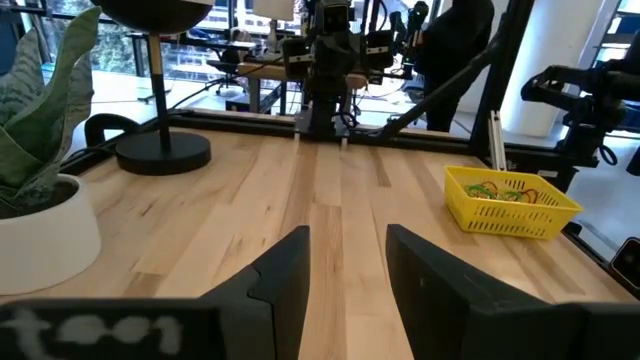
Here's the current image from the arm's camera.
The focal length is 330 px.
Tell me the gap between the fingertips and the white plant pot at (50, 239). 0.301 meters
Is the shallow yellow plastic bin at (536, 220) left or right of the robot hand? Right
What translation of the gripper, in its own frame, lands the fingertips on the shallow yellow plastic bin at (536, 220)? Right by 0.270 meters, down by 0.134 meters, forward by 0.285 meters
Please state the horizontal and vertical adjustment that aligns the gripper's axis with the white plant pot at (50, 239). Left by 0.248 meters, down by 0.086 meters
